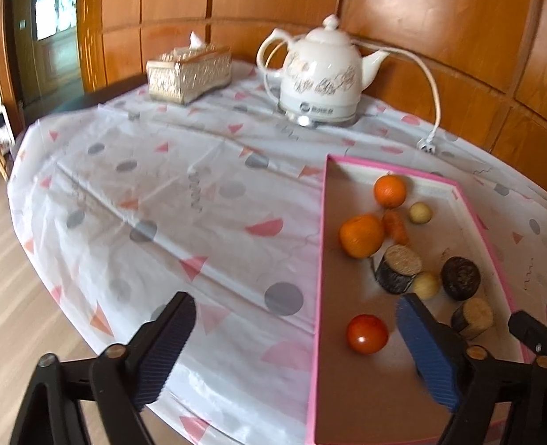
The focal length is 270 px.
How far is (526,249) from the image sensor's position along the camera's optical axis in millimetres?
271

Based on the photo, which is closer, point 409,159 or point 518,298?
point 518,298

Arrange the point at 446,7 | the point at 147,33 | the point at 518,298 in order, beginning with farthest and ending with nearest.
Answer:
the point at 147,33
the point at 446,7
the point at 518,298

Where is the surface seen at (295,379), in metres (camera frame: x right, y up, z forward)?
(0.014, -0.108, 0.165)

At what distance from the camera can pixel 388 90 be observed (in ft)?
1.59

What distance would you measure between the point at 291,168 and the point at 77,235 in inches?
10.73

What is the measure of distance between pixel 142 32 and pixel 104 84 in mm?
491

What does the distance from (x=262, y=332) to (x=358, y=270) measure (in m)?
0.10

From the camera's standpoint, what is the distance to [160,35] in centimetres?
70.9

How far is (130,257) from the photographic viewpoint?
22.6cm

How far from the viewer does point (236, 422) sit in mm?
147

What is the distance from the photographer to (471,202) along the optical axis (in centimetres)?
32.8

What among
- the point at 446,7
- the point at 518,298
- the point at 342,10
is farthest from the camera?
the point at 342,10

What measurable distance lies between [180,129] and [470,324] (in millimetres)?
459

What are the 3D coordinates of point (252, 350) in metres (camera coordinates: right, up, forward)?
(-0.017, -0.091, 0.179)

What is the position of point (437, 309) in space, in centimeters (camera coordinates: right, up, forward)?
(14.5, -8.0, 20.2)

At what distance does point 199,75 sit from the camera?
1.614 feet

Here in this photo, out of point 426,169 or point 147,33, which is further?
point 147,33

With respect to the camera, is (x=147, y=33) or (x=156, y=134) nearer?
(x=156, y=134)

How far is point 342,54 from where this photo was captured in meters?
0.37

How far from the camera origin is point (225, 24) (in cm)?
58.6

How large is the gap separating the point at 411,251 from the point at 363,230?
0.05 metres

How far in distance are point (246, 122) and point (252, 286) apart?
308 mm
